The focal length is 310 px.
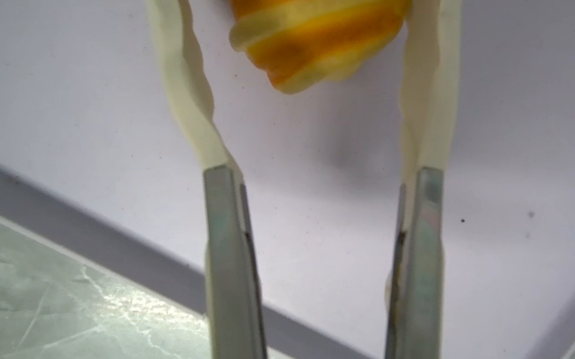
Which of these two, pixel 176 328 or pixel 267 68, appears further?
pixel 176 328

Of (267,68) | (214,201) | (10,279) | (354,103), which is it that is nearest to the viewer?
(214,201)

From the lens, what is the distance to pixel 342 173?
13.9 centimetres

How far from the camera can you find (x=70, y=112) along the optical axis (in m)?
0.14

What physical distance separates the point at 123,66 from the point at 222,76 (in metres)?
0.04

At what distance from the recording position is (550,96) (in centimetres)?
13.0

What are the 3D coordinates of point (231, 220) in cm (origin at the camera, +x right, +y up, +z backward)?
(-1.2, -0.9, -7.4)

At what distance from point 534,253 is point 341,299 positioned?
10.4 cm

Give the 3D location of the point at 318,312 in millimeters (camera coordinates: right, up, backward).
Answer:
(17, -64, -154)

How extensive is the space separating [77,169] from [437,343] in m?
0.15

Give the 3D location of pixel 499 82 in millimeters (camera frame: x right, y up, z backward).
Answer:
(96, 41, -129)

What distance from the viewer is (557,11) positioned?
122 millimetres

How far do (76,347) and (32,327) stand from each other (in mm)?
21

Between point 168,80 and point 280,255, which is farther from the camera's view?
point 280,255

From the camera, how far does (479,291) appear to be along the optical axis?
0.15 m

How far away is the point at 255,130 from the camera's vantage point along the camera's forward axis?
13.5 cm

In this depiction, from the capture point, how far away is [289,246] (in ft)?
0.48

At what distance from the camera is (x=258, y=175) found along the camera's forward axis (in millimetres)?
139

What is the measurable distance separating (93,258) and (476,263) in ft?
0.58

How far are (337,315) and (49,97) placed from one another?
154 mm

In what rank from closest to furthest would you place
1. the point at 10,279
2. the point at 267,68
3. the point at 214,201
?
the point at 214,201, the point at 267,68, the point at 10,279

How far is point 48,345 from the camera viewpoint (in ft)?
0.53

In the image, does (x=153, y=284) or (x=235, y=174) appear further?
(x=153, y=284)
